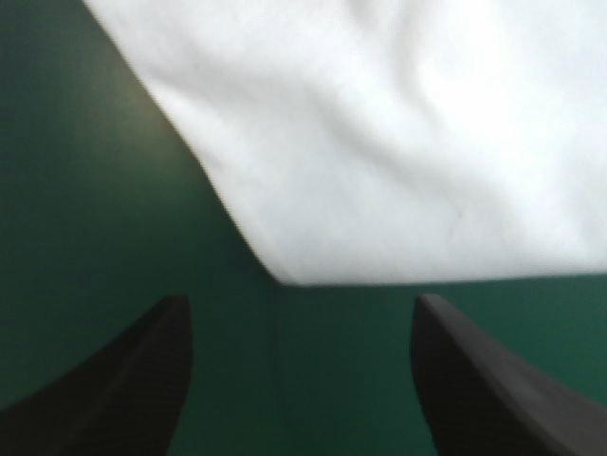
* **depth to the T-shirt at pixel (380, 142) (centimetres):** 14
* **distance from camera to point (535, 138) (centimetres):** 13
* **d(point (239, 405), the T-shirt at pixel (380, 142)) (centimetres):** 11
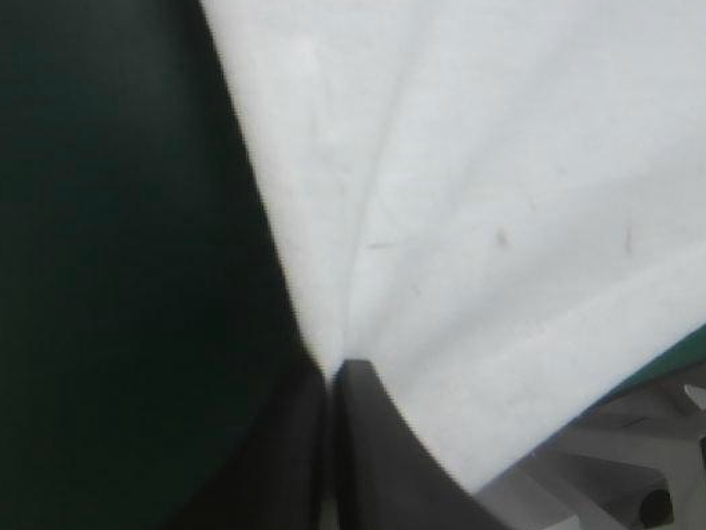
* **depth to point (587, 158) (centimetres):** 20
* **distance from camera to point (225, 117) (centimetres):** 17
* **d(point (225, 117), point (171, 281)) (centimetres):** 5
